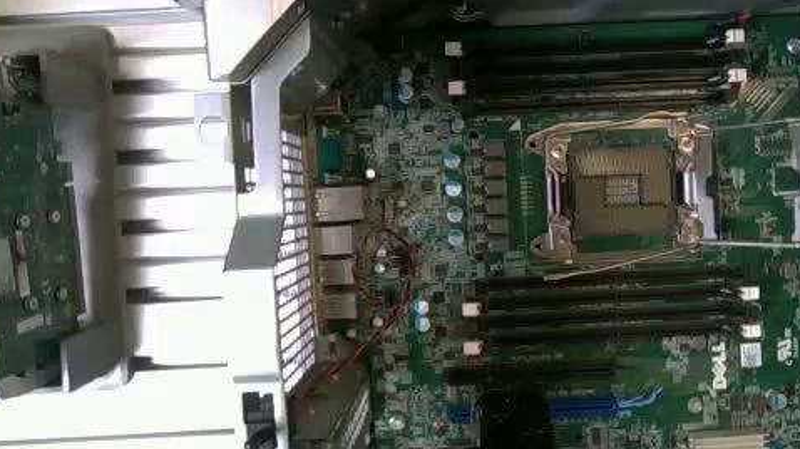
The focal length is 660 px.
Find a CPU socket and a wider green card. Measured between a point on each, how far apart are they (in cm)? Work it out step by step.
CPU socket: at (621, 191), depth ≈ 35.7 cm
Wider green card: at (19, 210), depth ≈ 31.6 cm
Difference in the image plane ≈ 30.1 cm
Depth difference = 35.7 - 31.6 = 4.1 cm
Total distance = √(difference in the image plane² + depth difference²) = √(30.1² + 4.1²) = 30.4 cm
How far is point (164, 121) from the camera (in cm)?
37.5
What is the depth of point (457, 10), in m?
0.322
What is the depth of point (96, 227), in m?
0.368
